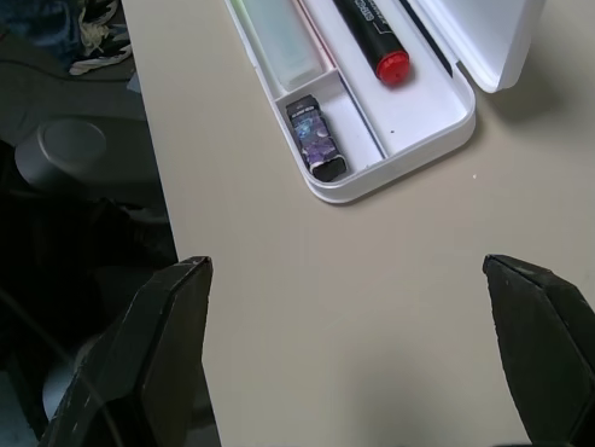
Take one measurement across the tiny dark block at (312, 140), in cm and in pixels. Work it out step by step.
Physical size ≈ 1.7 cm
Edge pixels: (298, 148), (330, 133)
Apparent size = √((330 - 298)² + (148 - 133)²) = 35 px
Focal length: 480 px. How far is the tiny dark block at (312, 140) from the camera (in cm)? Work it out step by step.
Depth = focal length × physical size / apparent size = 480 × 1.7 / 35 = 23.3 cm
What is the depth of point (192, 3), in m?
0.305
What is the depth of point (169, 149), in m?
0.269
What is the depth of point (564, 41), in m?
0.226
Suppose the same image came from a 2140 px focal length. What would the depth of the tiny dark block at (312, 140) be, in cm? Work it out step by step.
Depth = focal length × physical size / apparent size = 2140 × 1.7 / 35 = 103.9 cm
